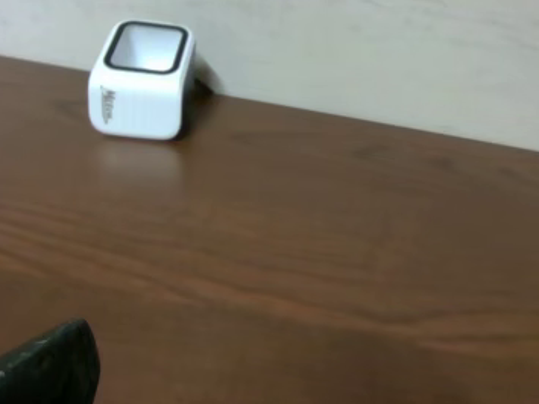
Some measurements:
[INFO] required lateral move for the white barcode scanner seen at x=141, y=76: left
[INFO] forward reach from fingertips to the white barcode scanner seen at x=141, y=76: 38.3 cm
